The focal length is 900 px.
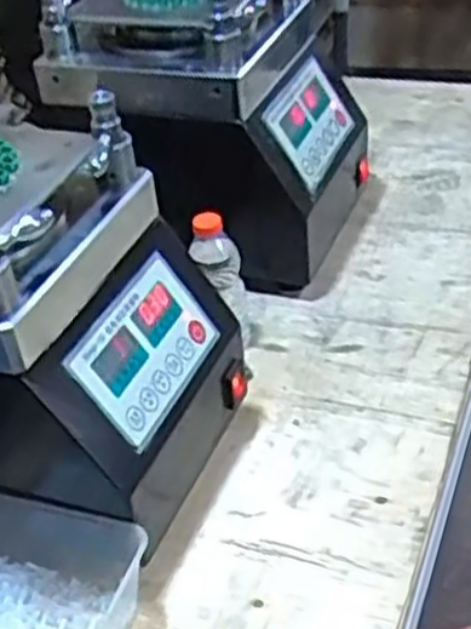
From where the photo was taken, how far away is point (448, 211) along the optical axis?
111.9 centimetres

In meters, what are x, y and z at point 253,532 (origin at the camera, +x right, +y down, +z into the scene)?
(0.015, 0.179, 0.724)

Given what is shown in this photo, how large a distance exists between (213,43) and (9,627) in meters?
0.534

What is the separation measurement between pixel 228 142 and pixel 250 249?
0.125 metres

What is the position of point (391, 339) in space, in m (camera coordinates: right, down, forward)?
(0.157, 0.027, 0.917)

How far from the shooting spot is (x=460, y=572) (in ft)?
5.326

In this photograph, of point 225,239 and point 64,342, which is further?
point 225,239

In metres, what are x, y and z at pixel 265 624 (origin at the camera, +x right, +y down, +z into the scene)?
(0.023, 0.229, 0.642)

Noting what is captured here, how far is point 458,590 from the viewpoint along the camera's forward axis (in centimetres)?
160.9

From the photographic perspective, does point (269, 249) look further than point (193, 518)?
Yes

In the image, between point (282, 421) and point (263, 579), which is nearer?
point (263, 579)

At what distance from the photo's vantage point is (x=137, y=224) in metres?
0.714

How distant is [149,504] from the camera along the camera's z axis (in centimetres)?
75.5

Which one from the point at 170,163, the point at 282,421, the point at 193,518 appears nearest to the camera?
the point at 193,518

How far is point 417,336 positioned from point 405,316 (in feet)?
0.124

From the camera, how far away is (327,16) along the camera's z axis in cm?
230.1

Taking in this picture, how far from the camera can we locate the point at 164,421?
67.9cm

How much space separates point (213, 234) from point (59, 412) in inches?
11.89

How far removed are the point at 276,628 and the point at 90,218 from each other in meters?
0.328

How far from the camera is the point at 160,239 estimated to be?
2.424 ft

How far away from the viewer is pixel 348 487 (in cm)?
75.5

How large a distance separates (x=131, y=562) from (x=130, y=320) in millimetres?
183

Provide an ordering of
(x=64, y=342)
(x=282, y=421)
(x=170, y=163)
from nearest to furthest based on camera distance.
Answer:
(x=64, y=342) → (x=282, y=421) → (x=170, y=163)
